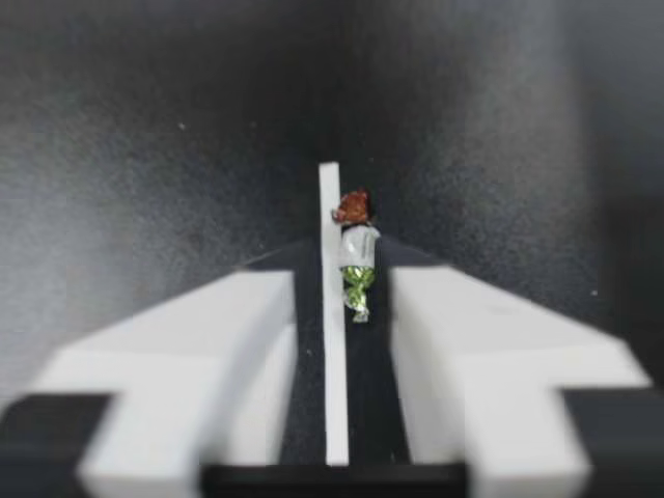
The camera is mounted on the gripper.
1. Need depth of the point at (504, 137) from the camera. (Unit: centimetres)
32.5 cm
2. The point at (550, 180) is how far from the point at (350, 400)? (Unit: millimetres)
142 mm
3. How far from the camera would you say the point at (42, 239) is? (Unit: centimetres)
31.4 cm
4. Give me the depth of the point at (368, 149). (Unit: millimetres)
325 mm
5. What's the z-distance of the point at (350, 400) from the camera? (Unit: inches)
11.1 in
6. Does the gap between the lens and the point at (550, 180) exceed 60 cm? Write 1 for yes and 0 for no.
0
